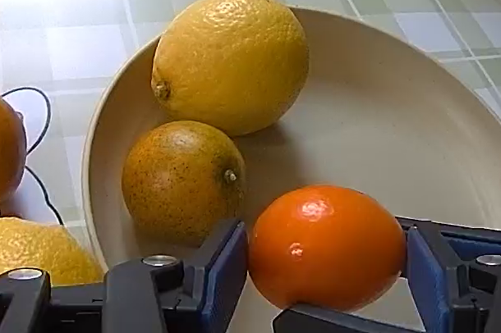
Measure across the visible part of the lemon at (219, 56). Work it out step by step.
Physical size ≈ 5.7 cm
Endpoints: (160, 39), (304, 81)
Size in the image = √((304 − 160)² + (81 − 39)²) = 150 px
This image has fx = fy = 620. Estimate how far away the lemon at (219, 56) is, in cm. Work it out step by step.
Distance = focal length × physical size ÷ size in the image = 620 × 5.7 ÷ 150 = 23.6 cm
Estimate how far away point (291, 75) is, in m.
0.23
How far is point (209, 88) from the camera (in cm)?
21.6
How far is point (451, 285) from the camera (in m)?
0.11
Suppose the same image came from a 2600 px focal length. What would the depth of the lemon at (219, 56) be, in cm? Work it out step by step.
Distance = focal length × physical size ÷ size in the image = 2600 × 5.7 ÷ 150 = 98.8 cm
